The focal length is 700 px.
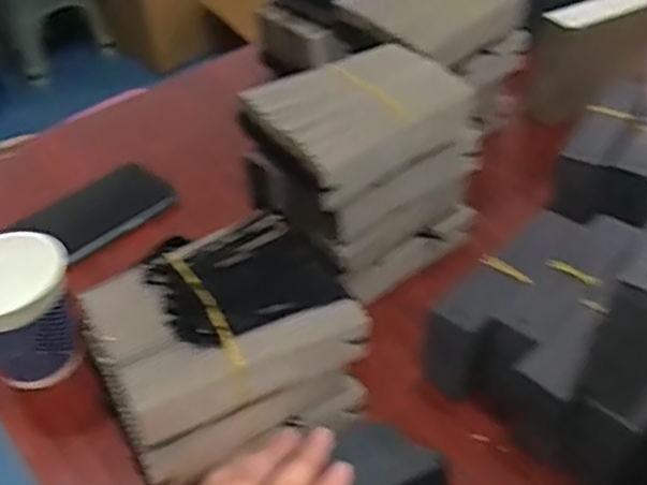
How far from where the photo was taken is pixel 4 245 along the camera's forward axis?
456mm

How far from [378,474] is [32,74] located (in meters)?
2.243

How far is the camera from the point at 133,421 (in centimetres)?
34.9

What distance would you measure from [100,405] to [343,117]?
240 mm

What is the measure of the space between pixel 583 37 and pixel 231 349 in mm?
486

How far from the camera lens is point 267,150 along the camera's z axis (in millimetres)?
471

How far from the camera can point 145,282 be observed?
39.2 cm

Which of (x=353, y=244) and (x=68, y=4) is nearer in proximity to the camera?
(x=353, y=244)

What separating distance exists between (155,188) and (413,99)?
0.258 meters

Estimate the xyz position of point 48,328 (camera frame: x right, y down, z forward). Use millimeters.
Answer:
(-175, 55, 450)

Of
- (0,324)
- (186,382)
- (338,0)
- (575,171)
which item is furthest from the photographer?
(338,0)

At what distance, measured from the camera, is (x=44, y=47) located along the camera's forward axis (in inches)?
88.72

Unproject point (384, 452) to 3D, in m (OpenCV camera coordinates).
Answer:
(0.034, 0.118, 0.395)

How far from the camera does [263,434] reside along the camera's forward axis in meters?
0.402

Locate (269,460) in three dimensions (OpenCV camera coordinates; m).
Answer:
(-0.029, 0.120, 0.385)

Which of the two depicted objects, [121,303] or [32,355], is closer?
[121,303]

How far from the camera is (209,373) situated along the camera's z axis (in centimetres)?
35.4

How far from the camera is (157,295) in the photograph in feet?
1.263

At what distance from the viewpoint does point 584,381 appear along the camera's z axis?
372 mm

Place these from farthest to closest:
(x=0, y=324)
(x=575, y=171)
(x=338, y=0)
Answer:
(x=338, y=0), (x=575, y=171), (x=0, y=324)

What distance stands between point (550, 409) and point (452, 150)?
192 millimetres

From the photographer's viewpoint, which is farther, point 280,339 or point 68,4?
point 68,4

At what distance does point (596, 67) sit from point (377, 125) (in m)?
0.349
